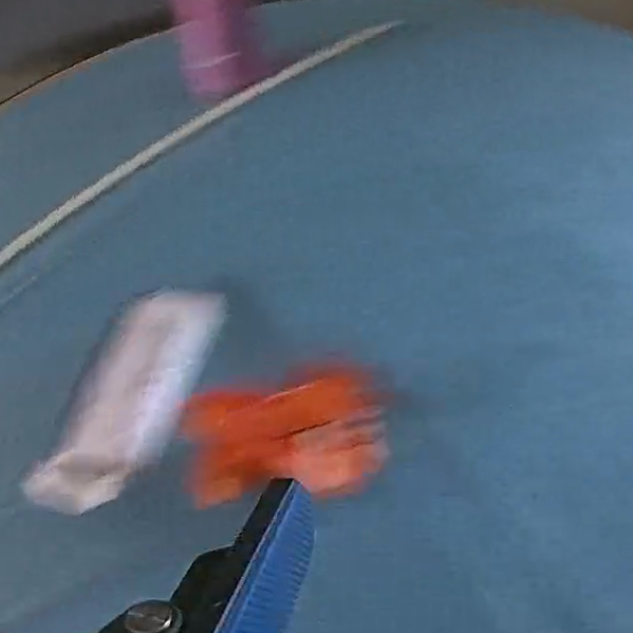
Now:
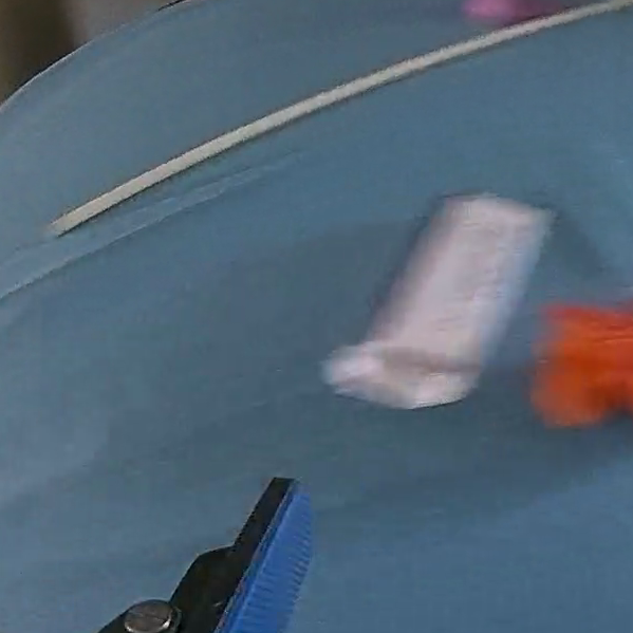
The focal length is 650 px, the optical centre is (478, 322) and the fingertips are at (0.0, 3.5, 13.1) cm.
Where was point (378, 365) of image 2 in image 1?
[60, 475]
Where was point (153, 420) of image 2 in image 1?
out of view
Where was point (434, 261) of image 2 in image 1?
[110, 367]
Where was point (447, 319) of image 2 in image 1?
[116, 422]
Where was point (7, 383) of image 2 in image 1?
out of view
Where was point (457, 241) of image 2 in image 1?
[131, 344]
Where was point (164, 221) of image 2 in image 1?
out of view
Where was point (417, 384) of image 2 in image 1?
[88, 488]
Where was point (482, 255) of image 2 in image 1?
[151, 353]
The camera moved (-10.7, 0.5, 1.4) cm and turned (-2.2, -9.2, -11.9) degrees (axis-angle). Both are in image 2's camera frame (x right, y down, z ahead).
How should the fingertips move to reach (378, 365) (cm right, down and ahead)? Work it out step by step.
Same point in image 1: (60, 475)
Lens distortion: too large to triangulate
Estimated depth ~ 23.1 cm
Right of the camera = (x - centre x) * depth / focal length = (378 - 478) * 23.1 / 650 = -3.6 cm
Down from the camera = (y - centre y) * depth / focal length = (365 - 322) * 23.1 / 650 = 1.5 cm
Offset = (right, down, depth) - fingertips = (-3.6, 1.5, 23.1) - (0.0, 3.5, 13.1) = (-3.6, -2.0, 10.0) cm
Between the fingers? no
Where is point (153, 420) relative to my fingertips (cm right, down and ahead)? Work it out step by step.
Same point in image 1: out of view, so can't triangulate
Estimated depth ~ 23.2 cm
Right of the camera ~ -12.8 cm
Down from the camera ~ 3.9 cm
Offset = (right, down, depth) - fingertips = (-12.8, 3.9, 23.2) - (0.0, 3.5, 13.1) = (-12.8, 0.4, 10.1) cm
Between the fingers? no
